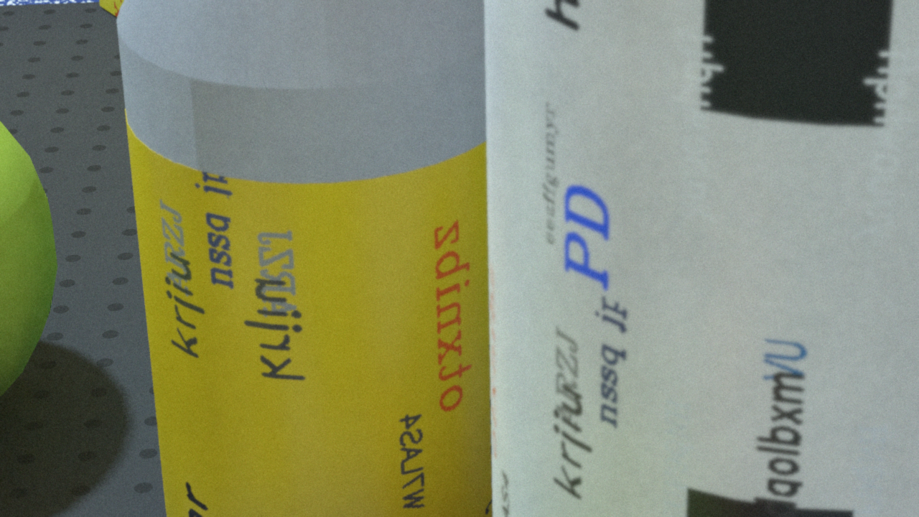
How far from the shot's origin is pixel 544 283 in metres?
0.264

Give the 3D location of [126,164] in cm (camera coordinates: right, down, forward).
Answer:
(-8.4, -2.4, 54.5)

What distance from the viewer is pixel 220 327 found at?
34.1cm

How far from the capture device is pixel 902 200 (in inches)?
9.26

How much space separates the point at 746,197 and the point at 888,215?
15mm

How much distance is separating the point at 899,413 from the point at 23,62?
0.402 meters

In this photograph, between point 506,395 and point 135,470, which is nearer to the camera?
point 506,395

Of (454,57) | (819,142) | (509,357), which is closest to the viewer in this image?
(819,142)

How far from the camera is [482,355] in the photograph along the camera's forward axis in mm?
352

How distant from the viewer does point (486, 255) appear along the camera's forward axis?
34.5 cm

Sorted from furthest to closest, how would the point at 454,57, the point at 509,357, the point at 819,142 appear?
the point at 454,57
the point at 509,357
the point at 819,142

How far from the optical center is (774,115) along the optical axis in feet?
0.764

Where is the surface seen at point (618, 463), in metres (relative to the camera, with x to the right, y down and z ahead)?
(0.019, 0.025, 0.264)

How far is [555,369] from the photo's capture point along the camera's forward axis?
268 mm

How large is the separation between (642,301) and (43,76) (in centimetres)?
37.3

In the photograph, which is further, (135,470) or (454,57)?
(135,470)

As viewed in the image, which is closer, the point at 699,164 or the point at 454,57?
the point at 699,164

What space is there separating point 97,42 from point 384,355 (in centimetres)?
30.1

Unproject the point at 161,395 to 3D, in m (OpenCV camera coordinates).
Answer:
(-0.050, 0.023, 0.362)

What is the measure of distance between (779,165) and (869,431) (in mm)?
35

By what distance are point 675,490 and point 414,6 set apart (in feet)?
0.313

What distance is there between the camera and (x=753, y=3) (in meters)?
0.228

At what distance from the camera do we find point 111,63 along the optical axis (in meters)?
0.602
